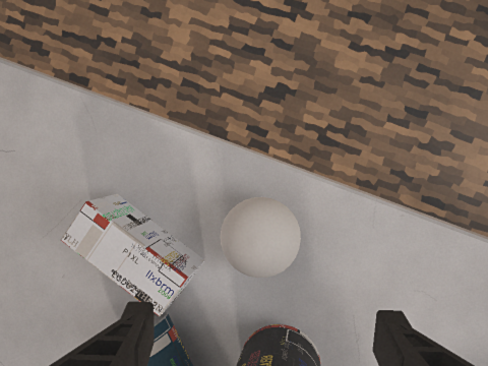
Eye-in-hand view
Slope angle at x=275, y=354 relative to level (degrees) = 90 degrees
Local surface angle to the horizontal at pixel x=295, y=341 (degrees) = 90 degrees
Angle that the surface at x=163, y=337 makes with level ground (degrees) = 65 degrees
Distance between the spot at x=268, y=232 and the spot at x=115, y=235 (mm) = 91mm
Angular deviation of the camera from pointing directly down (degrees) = 9 degrees
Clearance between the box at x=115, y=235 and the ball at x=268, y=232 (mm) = 21mm
